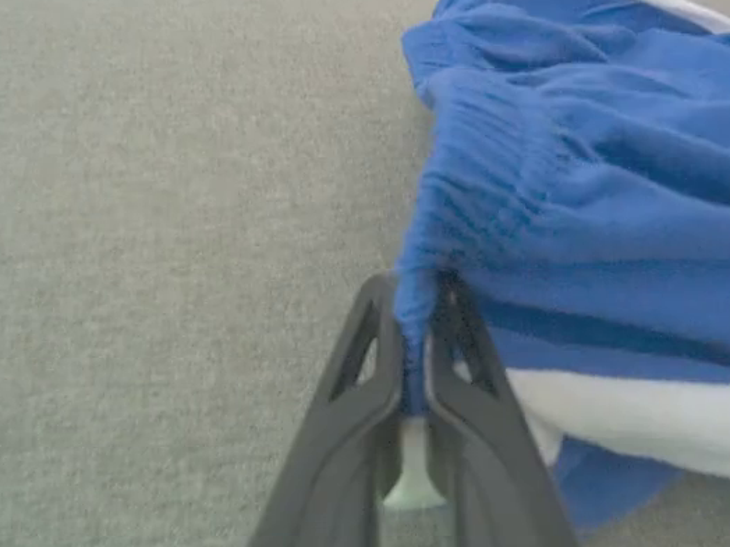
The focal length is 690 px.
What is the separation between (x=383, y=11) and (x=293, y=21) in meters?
0.05

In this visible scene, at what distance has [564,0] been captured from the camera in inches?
10.42

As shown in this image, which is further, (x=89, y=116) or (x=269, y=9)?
(x=269, y=9)

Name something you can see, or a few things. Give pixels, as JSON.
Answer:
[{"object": "waistband", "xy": [481, 159]}]

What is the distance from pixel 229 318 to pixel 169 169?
0.07 meters

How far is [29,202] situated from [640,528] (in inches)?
7.54

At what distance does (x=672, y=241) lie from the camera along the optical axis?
0.14 meters

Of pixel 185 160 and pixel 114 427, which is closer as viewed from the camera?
pixel 114 427

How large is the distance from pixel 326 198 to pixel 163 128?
0.217 ft

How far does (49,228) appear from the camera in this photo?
8.27 inches

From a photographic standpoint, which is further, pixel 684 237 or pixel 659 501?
pixel 659 501

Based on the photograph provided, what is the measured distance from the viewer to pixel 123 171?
0.23 m

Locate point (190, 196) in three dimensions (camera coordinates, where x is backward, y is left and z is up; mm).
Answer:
(-221, 54, 24)

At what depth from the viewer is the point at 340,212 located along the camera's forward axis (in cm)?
22.0

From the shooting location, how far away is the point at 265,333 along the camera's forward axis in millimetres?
189

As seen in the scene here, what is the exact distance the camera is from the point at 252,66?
0.28 m

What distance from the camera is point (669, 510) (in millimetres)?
169

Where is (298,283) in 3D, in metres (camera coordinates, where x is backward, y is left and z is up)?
(-0.201, 0.019, -0.003)
